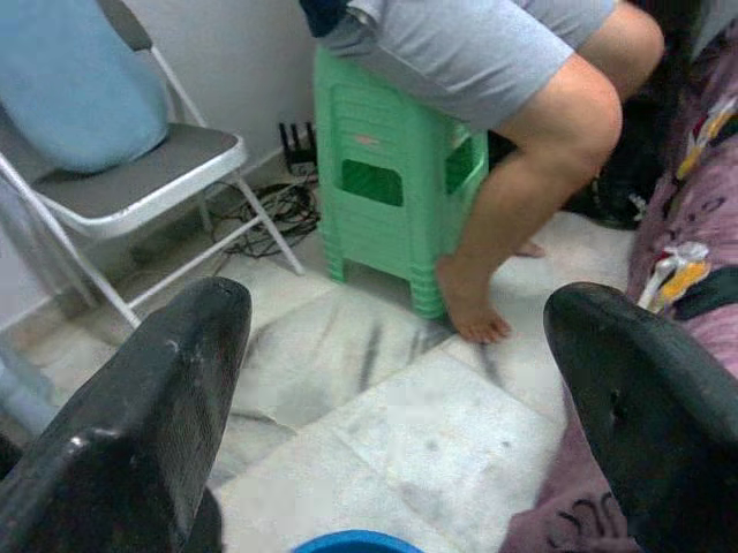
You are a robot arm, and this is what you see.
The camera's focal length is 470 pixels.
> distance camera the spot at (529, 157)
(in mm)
649 millimetres.
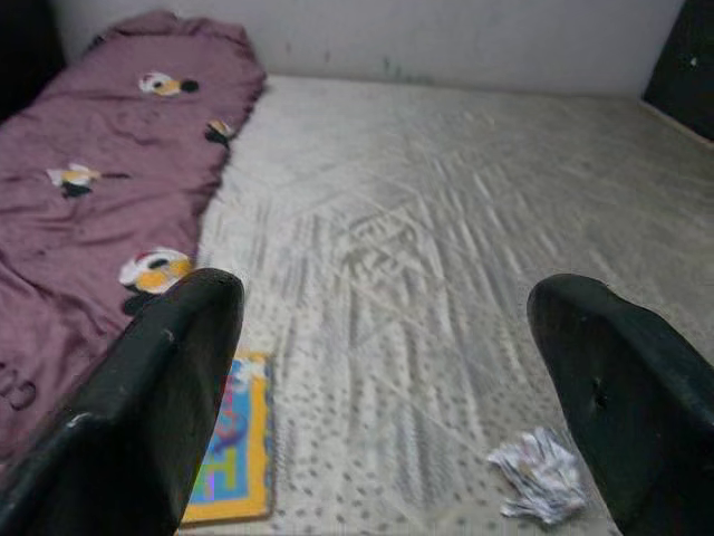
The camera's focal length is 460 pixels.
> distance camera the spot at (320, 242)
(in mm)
708 millimetres.
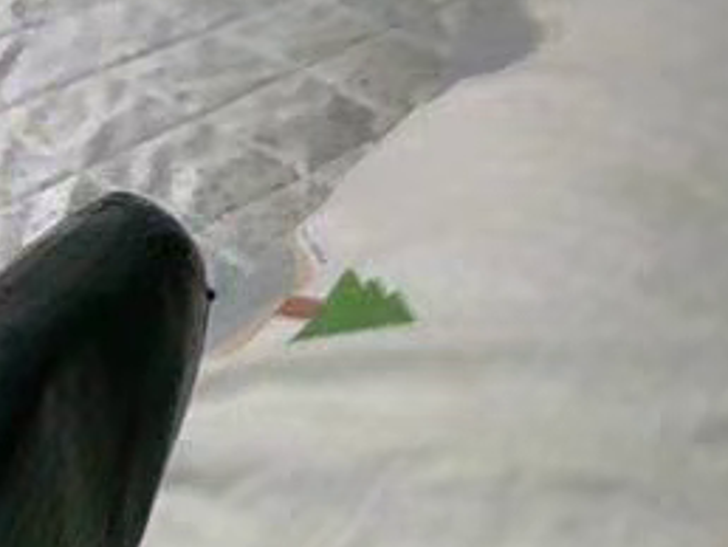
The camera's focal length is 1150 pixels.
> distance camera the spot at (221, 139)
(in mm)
749 millimetres.
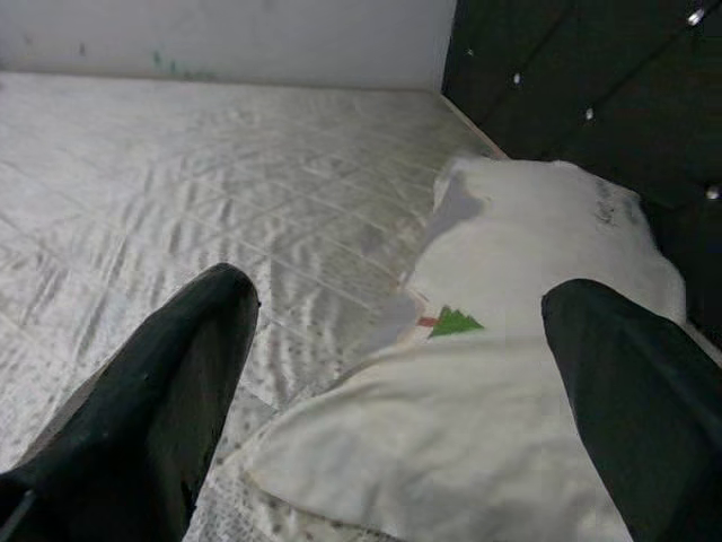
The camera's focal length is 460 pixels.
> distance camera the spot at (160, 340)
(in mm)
68 millimetres.
